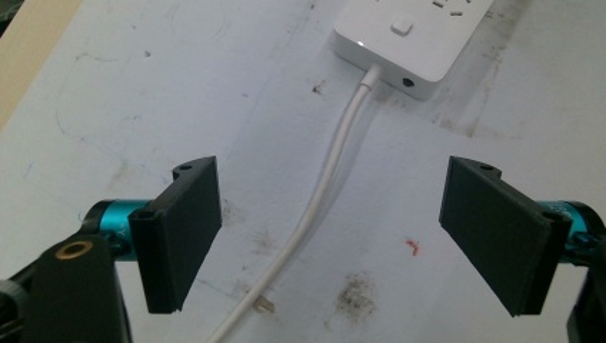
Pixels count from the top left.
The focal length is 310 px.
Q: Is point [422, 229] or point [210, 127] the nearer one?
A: point [422, 229]
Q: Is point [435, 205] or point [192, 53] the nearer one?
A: point [435, 205]
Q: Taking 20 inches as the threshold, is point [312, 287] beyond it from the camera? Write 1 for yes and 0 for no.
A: 0
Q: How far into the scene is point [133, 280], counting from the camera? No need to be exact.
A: 9 inches
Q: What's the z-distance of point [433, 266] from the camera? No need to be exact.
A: 8 inches
